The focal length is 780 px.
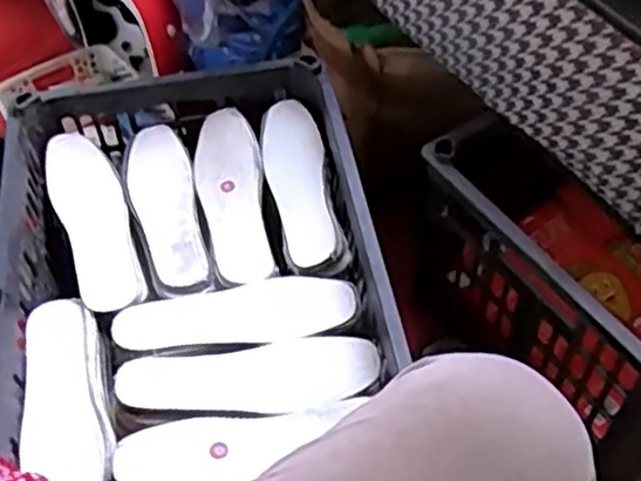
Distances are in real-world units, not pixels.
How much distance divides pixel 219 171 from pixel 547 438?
1.727ft

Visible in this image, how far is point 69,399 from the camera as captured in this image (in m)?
0.679

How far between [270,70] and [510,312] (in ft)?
1.219

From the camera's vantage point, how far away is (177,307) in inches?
29.22

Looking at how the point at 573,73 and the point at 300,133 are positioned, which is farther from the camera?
the point at 300,133

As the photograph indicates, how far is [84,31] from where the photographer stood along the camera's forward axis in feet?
4.078

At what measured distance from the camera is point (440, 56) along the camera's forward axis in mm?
829

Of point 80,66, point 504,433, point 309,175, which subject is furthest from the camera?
point 80,66

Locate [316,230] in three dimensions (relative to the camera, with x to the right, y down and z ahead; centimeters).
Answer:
(-0.4, -1.0, 77.4)

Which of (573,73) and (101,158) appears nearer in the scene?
(573,73)

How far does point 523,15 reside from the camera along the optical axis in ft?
2.248

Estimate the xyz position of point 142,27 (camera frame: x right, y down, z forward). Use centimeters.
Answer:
(-26.8, -32.0, 118.3)

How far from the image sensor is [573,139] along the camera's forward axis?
711mm

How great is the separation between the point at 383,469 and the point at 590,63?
41.4 cm

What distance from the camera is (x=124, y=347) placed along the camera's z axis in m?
0.710

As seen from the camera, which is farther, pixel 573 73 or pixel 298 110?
pixel 298 110

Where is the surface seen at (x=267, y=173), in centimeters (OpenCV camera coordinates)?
(-5.7, -7.3, 84.7)

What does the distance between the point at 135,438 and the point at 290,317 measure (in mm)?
178

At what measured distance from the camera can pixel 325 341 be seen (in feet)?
2.309

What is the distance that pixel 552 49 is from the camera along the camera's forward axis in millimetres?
673

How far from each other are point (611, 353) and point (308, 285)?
0.928 feet

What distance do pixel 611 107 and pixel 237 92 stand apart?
410 mm

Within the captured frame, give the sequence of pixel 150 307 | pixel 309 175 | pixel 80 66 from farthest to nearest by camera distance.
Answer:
pixel 80 66 > pixel 309 175 > pixel 150 307
